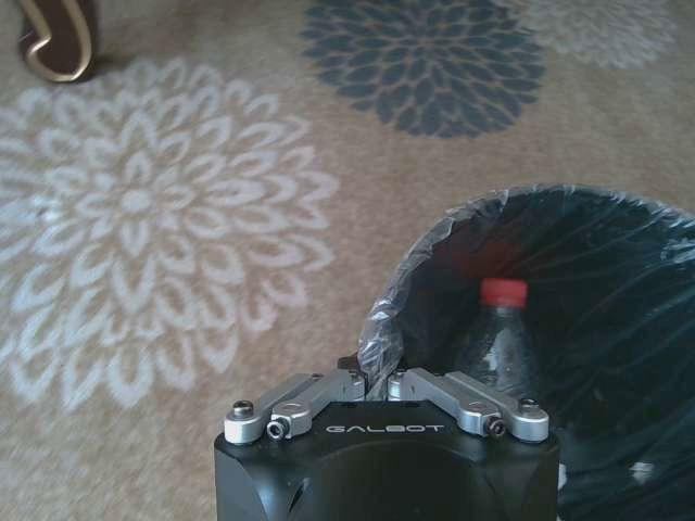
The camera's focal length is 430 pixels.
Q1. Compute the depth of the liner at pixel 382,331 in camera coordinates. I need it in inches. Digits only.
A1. 6.9

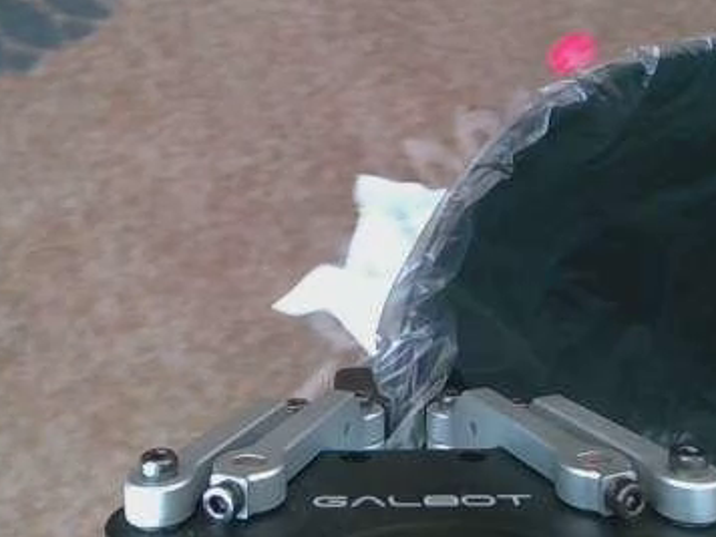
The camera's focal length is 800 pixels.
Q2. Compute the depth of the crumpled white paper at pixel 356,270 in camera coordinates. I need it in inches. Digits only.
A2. 19.7

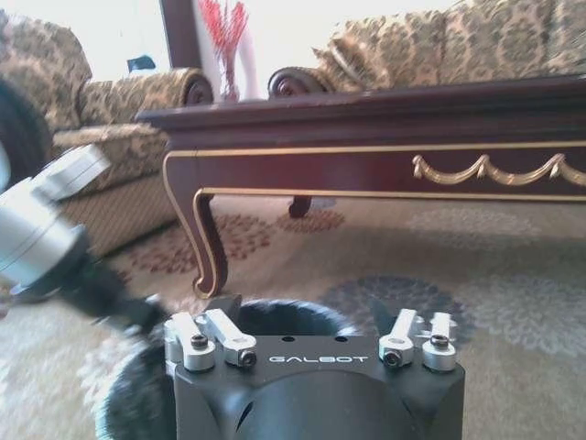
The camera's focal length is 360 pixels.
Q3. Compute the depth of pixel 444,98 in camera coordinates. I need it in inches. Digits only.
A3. 23.4

